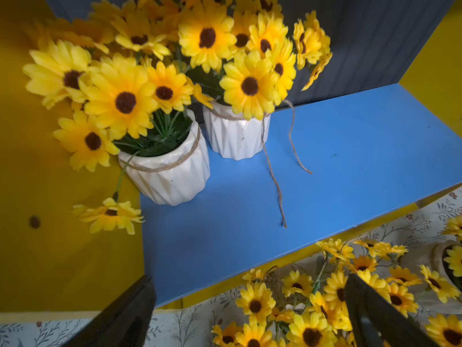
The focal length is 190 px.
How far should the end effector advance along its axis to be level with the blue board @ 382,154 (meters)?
About 0.209 m.

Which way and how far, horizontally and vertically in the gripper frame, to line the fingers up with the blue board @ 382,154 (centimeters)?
Go 20.1 cm to the right and 2.0 cm down.

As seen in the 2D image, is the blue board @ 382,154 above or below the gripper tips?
In the 2D image, the blue board @ 382,154 is above the gripper tips.

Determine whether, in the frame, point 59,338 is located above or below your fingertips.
In the frame, point 59,338 is below the fingertips.

